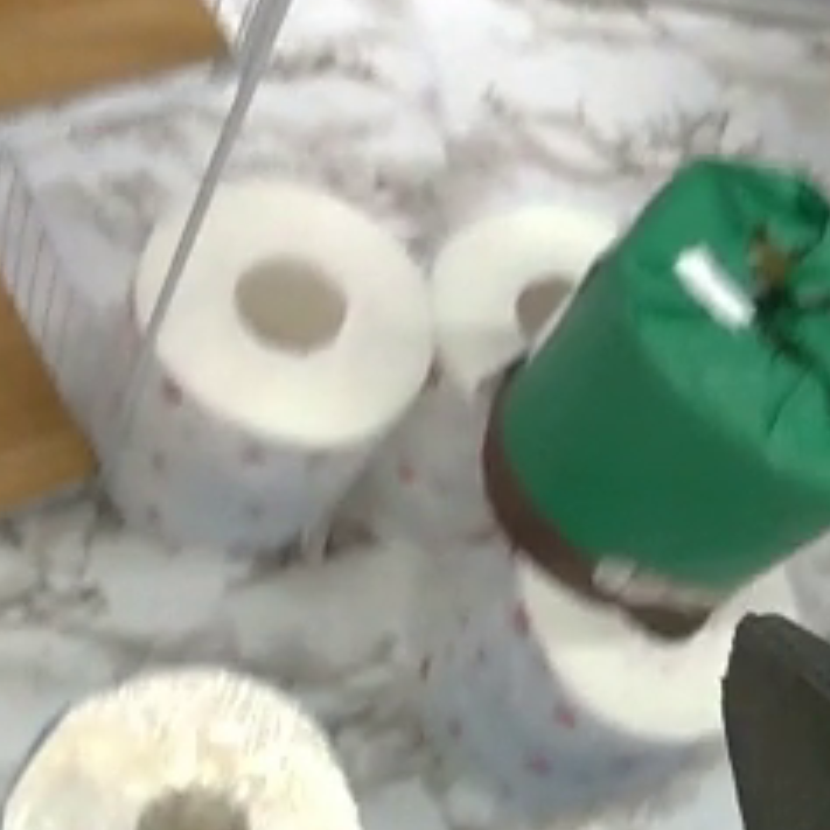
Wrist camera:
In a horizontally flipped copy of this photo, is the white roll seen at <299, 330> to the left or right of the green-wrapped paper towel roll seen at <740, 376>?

right

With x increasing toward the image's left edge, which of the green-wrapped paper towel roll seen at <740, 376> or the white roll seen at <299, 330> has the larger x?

the white roll

